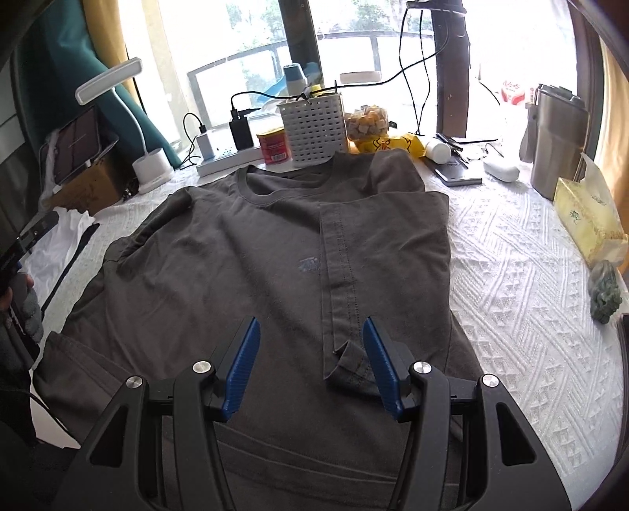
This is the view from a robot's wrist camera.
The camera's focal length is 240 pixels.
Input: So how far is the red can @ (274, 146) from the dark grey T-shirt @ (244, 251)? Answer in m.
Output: Approximately 0.247 m.
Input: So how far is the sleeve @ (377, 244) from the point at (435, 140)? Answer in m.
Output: Approximately 0.215 m.
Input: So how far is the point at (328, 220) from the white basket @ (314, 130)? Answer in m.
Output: Approximately 0.184 m.
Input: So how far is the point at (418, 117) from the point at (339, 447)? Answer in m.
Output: Approximately 0.557 m.
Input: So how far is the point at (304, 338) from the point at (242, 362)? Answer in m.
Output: Approximately 0.086 m.
